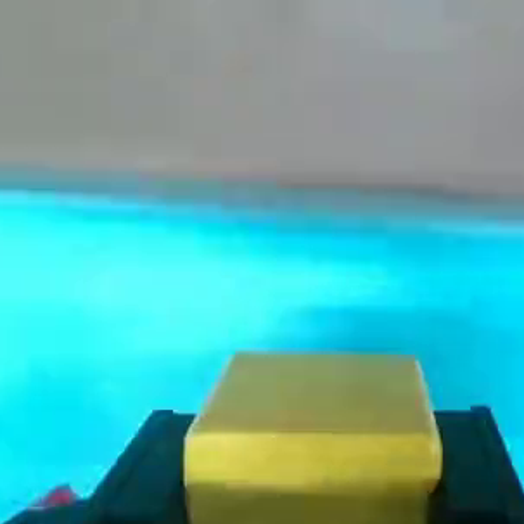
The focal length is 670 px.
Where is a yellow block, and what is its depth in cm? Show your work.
Position in the image: (312, 457)
Opposite edges: (187, 492), (428, 492)
Apparent span = 428 - 187 = 241 px
Real span ≈ 4.2 cm
Depth = focal length × real span / apparent span = 670 × 4.2 / 241 = 11.7 cm
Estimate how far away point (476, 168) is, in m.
0.265
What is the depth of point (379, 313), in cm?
27.5
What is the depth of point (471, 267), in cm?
27.2
